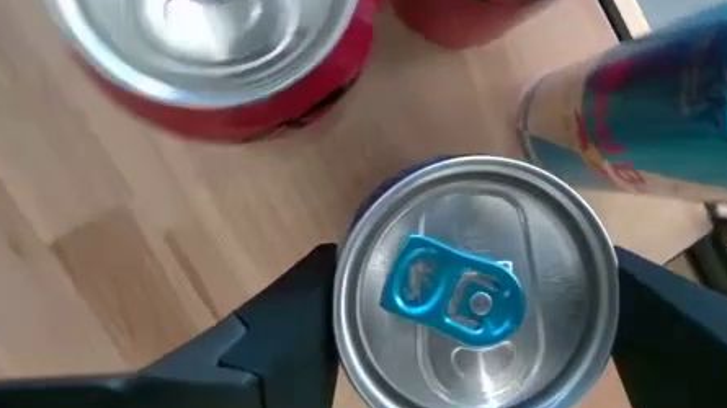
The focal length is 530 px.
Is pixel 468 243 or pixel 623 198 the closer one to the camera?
pixel 468 243

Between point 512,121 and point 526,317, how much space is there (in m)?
0.156

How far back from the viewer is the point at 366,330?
0.287ft

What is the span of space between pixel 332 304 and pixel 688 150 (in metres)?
0.087

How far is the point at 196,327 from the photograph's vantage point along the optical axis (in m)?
0.273

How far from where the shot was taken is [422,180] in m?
0.086

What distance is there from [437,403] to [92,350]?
0.760 ft

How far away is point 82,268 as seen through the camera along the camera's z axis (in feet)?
0.876

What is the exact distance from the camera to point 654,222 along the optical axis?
23.4cm

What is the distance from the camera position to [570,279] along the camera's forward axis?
0.289 ft

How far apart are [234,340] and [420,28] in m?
0.167

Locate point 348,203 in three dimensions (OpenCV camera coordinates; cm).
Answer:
(-0.5, -0.1, 22.8)

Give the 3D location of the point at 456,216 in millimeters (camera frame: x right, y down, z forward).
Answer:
(16, 2, 88)

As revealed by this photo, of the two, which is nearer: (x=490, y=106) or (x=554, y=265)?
(x=554, y=265)

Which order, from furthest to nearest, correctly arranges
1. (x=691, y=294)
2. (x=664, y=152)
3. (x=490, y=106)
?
(x=490, y=106) → (x=664, y=152) → (x=691, y=294)

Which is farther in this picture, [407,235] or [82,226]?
[82,226]

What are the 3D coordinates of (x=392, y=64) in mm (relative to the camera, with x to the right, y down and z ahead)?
(13, -59, 224)

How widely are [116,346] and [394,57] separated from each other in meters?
0.189

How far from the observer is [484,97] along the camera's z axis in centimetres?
22.7

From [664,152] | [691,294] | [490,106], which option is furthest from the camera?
[490,106]

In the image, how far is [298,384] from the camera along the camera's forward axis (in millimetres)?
74

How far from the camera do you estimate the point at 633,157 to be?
5.37 inches
